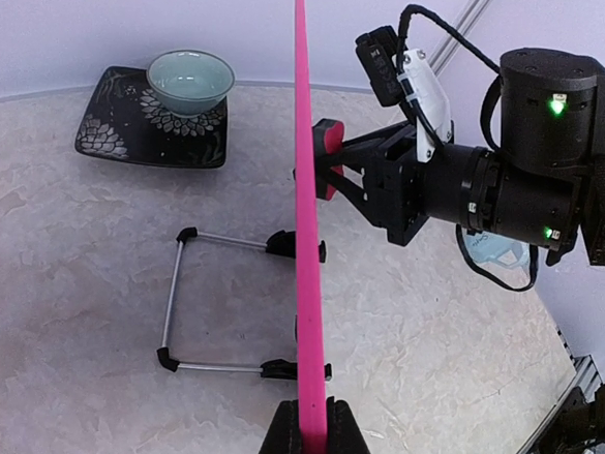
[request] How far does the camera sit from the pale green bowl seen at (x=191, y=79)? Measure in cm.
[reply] 48.1 cm
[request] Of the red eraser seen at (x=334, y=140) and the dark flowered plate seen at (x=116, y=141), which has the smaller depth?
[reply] the red eraser
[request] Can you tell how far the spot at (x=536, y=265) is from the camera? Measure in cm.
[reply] 23.5 cm
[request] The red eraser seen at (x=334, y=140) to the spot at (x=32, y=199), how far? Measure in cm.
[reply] 33.9 cm
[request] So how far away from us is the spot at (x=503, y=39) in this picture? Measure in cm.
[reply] 62.9 cm
